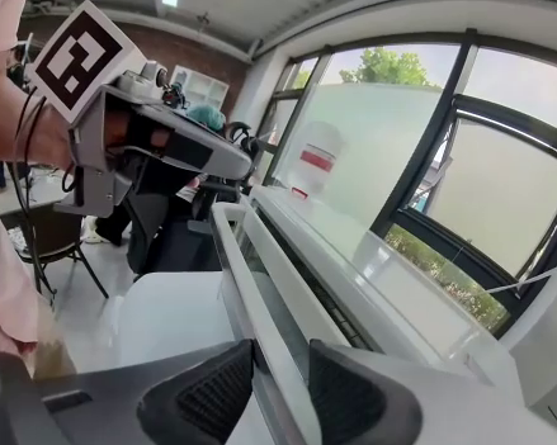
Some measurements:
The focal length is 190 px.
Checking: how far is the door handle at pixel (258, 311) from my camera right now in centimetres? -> Approx. 10.8 cm.
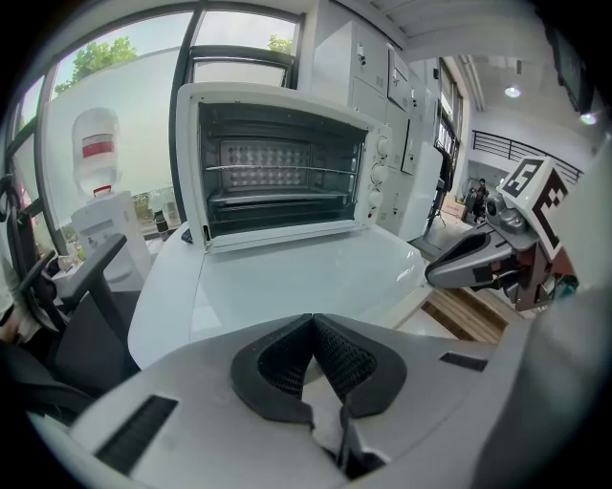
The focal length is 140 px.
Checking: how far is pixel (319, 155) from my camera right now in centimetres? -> Approx. 41.3 cm.
